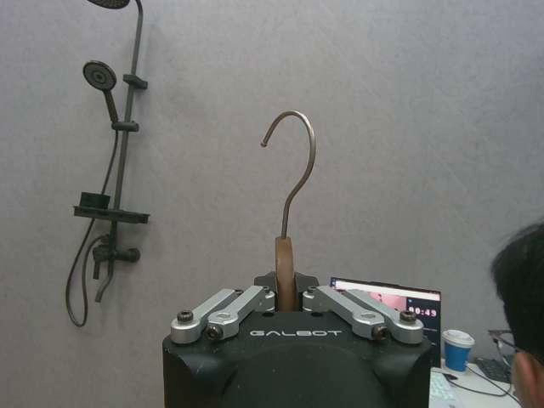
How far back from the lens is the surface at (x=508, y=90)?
Around 40.4 inches

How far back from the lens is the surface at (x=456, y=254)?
Around 39.8 inches

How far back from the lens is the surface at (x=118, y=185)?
Around 44.9 inches

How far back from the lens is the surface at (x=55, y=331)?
Around 47.1 inches

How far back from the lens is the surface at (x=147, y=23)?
Around 47.6 inches

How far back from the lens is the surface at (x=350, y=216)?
Around 41.9 inches

